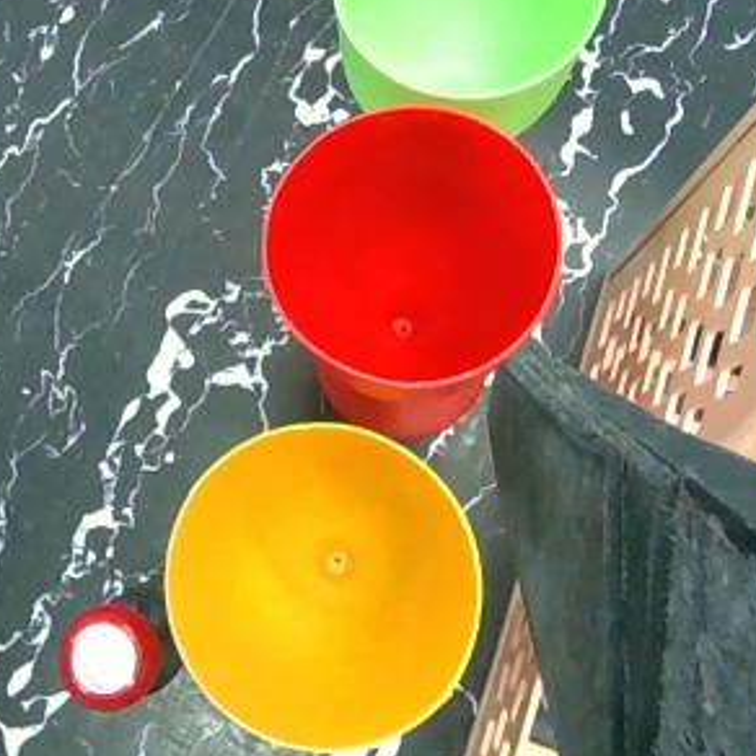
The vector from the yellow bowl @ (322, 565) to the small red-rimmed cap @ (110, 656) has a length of three inches.
